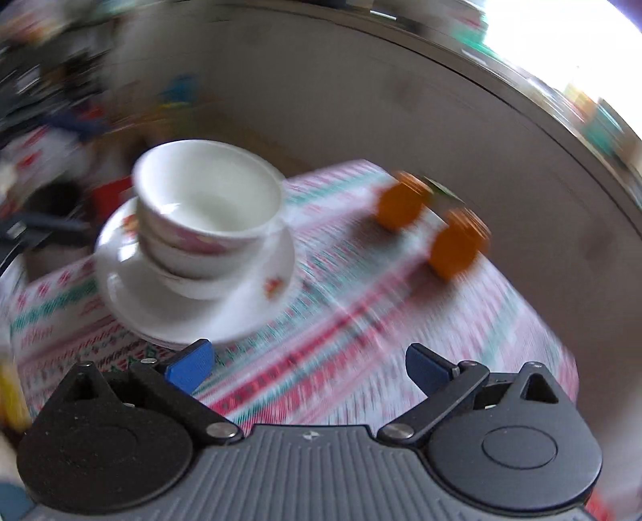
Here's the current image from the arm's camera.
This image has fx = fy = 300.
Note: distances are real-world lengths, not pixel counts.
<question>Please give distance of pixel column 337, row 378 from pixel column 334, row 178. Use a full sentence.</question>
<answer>The segment joining pixel column 337, row 378 and pixel column 334, row 178 has a length of 30.7 centimetres.</answer>
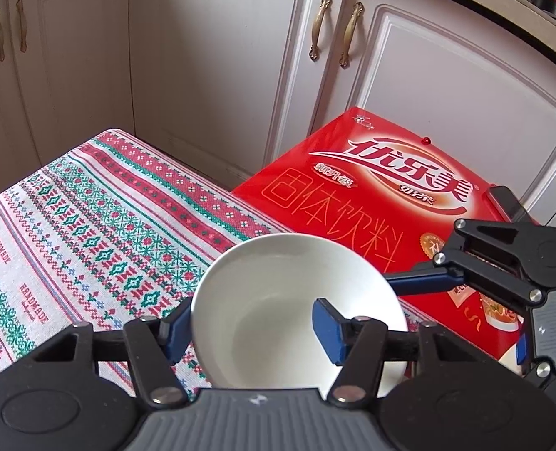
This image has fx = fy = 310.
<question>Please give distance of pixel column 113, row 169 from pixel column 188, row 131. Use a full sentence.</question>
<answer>The segment joining pixel column 113, row 169 and pixel column 188, row 131 has a length of 65.5 centimetres.</answer>
